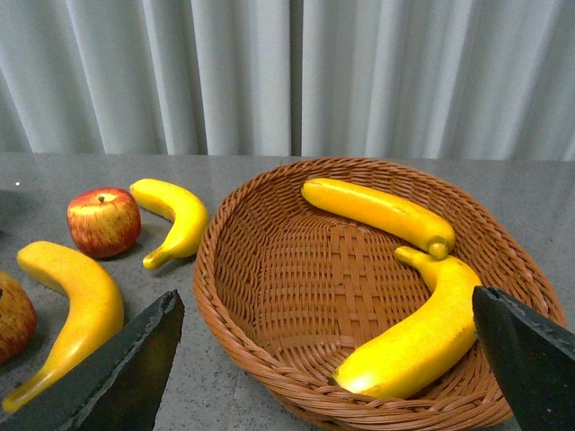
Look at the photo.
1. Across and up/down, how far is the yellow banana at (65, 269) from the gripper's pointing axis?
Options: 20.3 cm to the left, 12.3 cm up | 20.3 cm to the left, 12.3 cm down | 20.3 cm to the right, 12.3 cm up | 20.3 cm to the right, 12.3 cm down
20.3 cm to the left, 12.3 cm down
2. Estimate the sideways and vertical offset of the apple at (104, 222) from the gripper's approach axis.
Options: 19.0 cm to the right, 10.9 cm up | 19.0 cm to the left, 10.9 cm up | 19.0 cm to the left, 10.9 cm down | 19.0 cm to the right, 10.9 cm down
19.0 cm to the left, 10.9 cm down
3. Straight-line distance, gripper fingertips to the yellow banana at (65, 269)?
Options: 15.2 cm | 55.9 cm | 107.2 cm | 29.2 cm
29.2 cm
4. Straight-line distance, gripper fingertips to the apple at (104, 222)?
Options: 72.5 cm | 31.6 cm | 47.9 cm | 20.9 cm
31.6 cm
